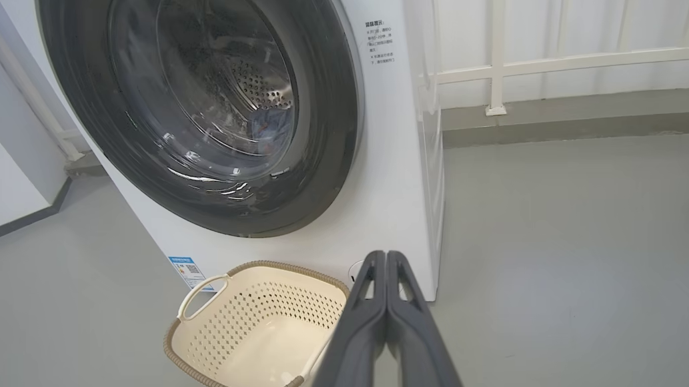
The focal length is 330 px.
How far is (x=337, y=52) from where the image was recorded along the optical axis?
35.8 cm

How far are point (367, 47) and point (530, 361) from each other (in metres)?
0.510

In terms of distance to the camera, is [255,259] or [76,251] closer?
[255,259]

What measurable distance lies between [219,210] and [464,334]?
46.7 centimetres

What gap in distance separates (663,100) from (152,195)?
1517mm

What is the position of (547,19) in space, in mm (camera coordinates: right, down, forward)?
(659, -569, 1013)

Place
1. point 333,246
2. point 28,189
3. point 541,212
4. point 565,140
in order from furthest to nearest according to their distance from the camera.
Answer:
point 28,189
point 565,140
point 541,212
point 333,246

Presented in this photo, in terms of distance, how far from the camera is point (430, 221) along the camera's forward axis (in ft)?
1.751

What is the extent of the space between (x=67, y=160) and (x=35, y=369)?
1.286 meters

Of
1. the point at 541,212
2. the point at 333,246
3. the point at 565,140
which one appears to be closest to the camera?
the point at 333,246

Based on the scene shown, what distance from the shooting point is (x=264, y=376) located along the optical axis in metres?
0.570

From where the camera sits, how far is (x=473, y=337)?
1.731 feet

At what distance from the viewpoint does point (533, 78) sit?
3.846 feet

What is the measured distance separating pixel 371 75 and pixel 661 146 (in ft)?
3.492

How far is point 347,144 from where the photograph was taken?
41.4cm

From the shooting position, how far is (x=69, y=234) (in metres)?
1.308

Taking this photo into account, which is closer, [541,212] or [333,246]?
[333,246]

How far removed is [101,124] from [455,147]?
1.037 metres

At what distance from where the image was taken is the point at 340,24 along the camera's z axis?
35.0 cm

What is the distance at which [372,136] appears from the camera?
44.9 cm

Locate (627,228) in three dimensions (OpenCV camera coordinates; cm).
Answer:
(62.1, 7.7, 65.1)

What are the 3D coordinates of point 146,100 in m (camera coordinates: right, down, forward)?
(-0.316, -0.148, 0.552)

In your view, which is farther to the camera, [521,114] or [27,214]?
[27,214]
